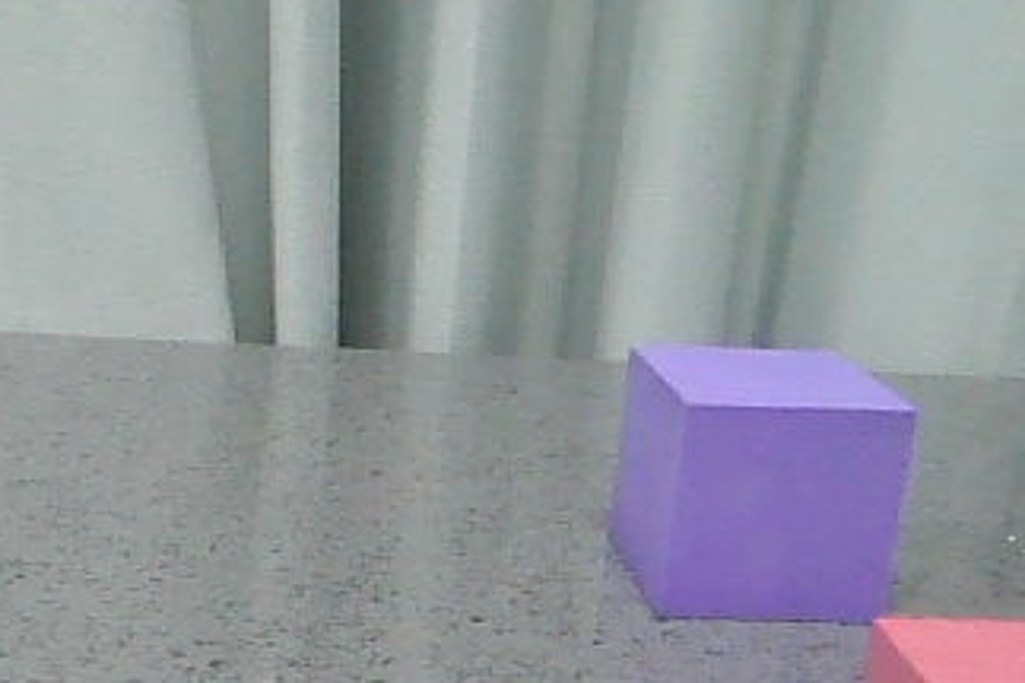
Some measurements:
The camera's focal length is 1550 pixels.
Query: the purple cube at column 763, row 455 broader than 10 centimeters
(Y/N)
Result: N.
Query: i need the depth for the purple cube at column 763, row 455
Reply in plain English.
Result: From the viewpoint of this photo, the purple cube at column 763, row 455 is 40 centimeters away.
